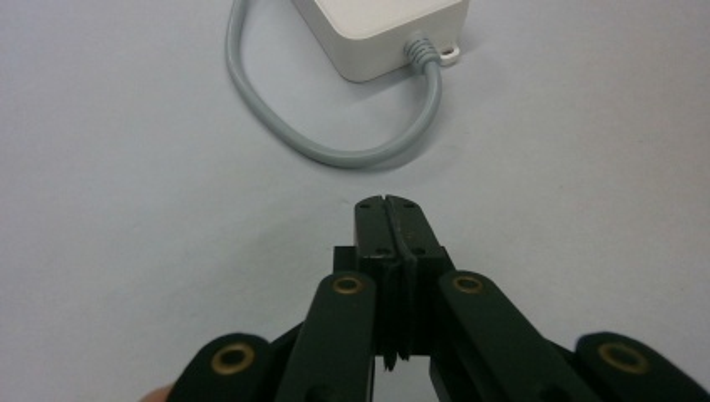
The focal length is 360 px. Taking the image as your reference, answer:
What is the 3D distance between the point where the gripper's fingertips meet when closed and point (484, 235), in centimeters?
5.8

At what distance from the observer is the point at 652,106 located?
17.2 cm

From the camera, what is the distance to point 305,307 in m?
0.141

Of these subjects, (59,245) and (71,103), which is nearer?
(59,245)

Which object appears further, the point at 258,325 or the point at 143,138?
the point at 143,138

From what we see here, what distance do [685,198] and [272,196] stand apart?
177mm

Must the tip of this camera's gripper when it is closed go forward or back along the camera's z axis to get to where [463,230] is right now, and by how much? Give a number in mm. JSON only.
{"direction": "forward", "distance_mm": 38}

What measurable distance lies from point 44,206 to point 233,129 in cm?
9.2

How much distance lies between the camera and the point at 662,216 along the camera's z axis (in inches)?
5.88

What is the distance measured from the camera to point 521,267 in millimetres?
143

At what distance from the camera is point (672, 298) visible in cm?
13.6

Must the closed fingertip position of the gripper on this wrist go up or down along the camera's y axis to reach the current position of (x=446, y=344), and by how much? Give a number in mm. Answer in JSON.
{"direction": "down", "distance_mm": 21}

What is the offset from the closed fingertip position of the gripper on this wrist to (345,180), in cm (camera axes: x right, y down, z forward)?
(-1.4, -1.6, 5.0)

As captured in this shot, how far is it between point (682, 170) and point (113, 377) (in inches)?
9.73

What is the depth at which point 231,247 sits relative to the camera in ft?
0.499

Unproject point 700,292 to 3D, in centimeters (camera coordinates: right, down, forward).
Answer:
(13.2, 3.5, 13.6)

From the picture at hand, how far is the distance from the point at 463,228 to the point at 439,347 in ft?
0.277

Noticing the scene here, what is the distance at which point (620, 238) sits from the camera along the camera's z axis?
5.76 inches

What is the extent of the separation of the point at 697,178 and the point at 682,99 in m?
0.044

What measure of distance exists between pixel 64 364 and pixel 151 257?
1.88 inches

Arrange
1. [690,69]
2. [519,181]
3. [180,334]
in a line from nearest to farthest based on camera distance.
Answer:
1. [180,334]
2. [519,181]
3. [690,69]

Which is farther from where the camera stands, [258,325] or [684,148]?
[684,148]

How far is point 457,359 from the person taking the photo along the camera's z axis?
6.5 centimetres

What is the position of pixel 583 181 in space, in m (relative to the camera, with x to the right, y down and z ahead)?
(0.101, -0.008, 0.157)

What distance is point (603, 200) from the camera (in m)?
0.154

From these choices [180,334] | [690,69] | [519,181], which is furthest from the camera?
[690,69]

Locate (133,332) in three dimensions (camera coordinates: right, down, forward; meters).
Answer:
(-0.085, 0.051, 0.139)
